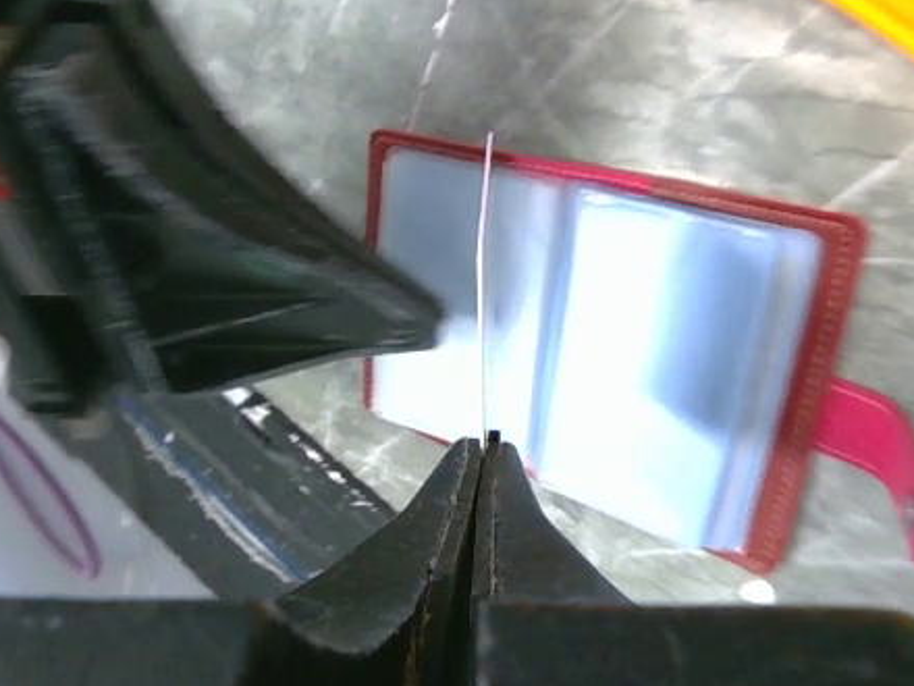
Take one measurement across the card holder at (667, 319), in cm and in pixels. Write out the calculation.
True span ≈ 10.1 cm
Opposite edges: (621, 518), (679, 182)
Span in pixels = √((679 − 621)² + (518 − 182)²) = 341 px
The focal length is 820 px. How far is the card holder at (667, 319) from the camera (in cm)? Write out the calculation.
Distance from the camera = focal length × true span / span in pixels = 820 × 10.1 / 341 = 24.3 cm
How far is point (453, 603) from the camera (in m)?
0.08
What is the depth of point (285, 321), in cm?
22.8
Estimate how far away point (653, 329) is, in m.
0.24
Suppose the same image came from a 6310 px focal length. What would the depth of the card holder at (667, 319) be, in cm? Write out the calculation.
Distance from the camera = focal length × true span / span in pixels = 6310 × 10.1 / 341 = 186.9 cm
